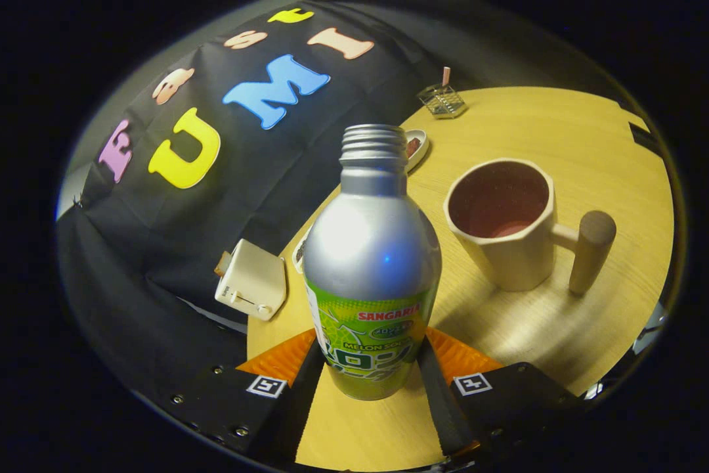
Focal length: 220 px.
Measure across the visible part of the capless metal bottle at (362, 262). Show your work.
Real span ≈ 5.7 cm
Edges: (304, 270), (439, 253)
Apparent span = √((439 - 304)² + (270 - 253)²) = 136 px
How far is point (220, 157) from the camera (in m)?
0.550
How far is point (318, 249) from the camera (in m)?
0.083
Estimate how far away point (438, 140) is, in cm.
43.5
